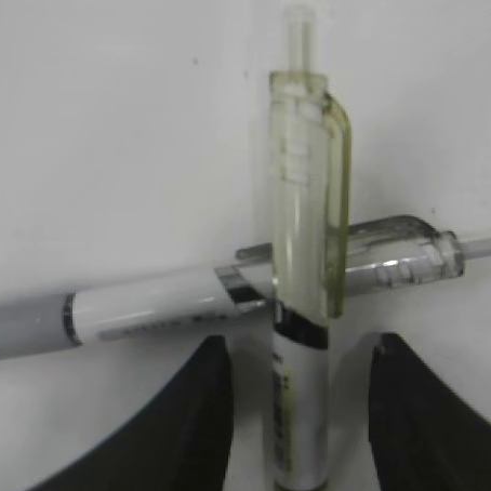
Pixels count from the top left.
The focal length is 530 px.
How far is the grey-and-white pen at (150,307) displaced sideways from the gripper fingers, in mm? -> Should be 31 millimetres to the left.
